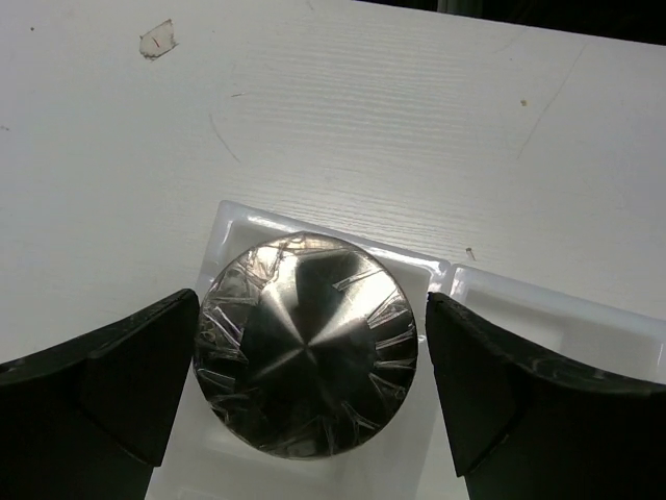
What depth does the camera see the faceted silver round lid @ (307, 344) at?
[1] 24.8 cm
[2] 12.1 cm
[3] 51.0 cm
[2] 12.1 cm
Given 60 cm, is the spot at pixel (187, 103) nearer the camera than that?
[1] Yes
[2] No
[1] Yes
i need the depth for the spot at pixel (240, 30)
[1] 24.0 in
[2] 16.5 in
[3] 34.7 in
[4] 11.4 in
[4] 11.4 in
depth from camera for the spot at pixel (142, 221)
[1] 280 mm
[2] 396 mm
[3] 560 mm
[1] 280 mm
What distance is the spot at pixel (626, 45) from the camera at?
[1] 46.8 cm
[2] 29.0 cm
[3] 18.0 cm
[2] 29.0 cm
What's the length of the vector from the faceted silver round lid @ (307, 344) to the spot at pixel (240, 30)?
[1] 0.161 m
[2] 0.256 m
[2] 0.256 m
